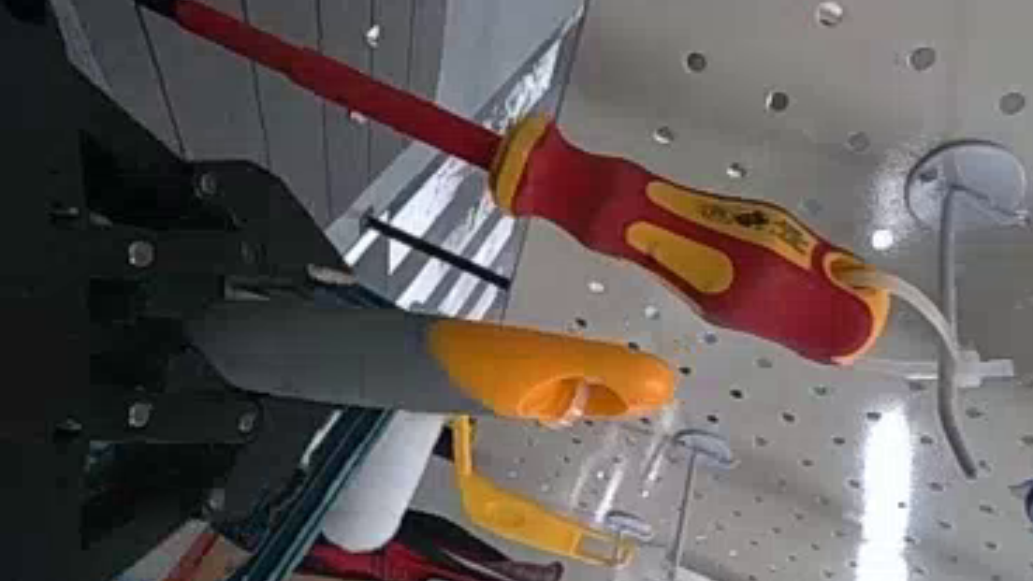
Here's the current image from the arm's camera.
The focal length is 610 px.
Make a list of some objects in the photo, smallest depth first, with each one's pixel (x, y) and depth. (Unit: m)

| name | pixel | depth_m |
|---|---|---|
| metal pegboard hook | [972, 183] | 0.192 |
| yellow plastic tool | [515, 517] | 0.301 |

